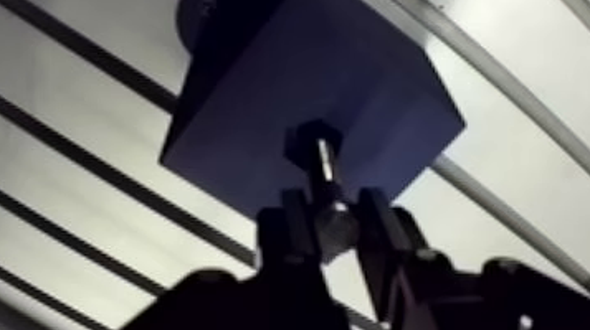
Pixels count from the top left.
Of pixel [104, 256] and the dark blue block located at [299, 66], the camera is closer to the dark blue block located at [299, 66].
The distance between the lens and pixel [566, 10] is 10.1 inches.
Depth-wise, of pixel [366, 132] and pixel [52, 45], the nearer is pixel [366, 132].
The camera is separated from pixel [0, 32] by 10.1 inches.
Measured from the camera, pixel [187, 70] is 9.8 inches away.
